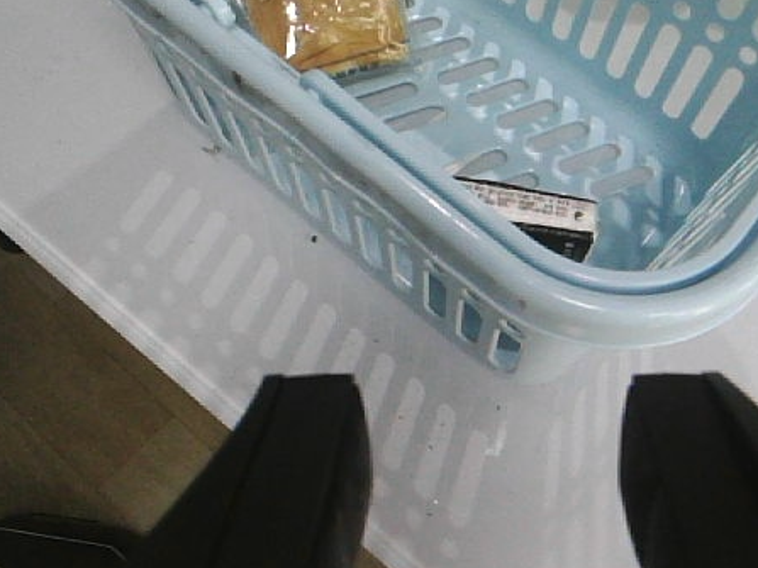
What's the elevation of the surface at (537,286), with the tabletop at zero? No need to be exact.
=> 187 millimeters.
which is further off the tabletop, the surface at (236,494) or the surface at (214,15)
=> The surface at (236,494).
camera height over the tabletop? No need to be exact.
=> 394 millimeters.
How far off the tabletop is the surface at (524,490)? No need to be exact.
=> 0 millimeters.
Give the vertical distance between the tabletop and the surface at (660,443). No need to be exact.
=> 298 millimeters.
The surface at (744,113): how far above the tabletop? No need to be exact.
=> 69 millimeters.
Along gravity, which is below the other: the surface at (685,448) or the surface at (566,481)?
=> The surface at (566,481).
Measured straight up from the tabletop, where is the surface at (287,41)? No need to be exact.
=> 50 millimeters.
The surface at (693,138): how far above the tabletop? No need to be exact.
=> 27 millimeters.
